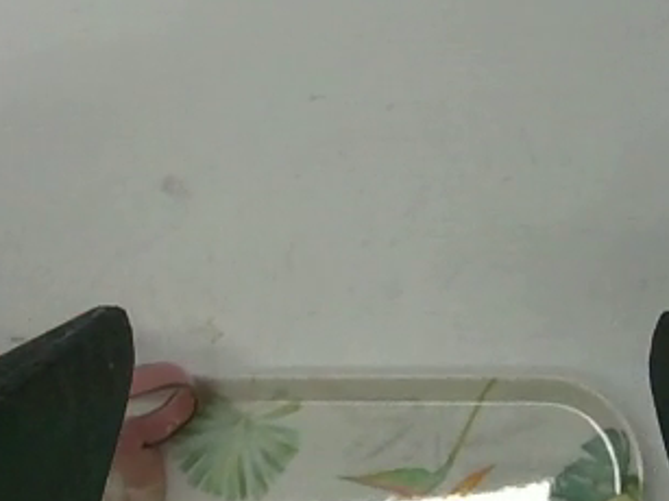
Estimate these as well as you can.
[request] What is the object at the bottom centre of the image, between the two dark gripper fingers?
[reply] It appears to be a light-coloured tray with rounded corners, decorated with a botanical print.
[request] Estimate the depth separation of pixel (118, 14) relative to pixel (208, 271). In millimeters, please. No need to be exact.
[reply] Approximately 89 mm.
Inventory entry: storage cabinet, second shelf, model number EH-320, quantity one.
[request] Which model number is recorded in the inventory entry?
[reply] The recorded model number is EH-320.
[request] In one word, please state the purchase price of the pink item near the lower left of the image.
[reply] Unknown.
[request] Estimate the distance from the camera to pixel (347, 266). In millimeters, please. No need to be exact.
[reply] Approximately 478 mm.
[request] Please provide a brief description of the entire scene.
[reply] The image shows a mostly bare, pale surface with a few faint marks. At the bottom, a rounded, light-coloured item printed with green leaves is partly visible beside a curved pink item. Dark gripper fingers extend into the view at the lower left and the right edge.
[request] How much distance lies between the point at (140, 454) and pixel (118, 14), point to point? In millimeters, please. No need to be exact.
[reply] Approximately 307 mm.
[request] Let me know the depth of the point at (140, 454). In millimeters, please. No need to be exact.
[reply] Approximately 445 mm.
